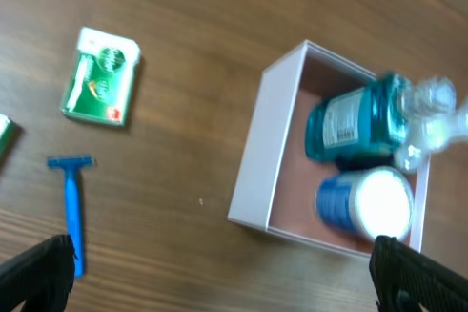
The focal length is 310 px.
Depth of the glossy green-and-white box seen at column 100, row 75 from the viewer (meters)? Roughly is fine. Close to 0.30 meters.
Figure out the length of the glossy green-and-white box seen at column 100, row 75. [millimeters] About 91 millimeters, I think.
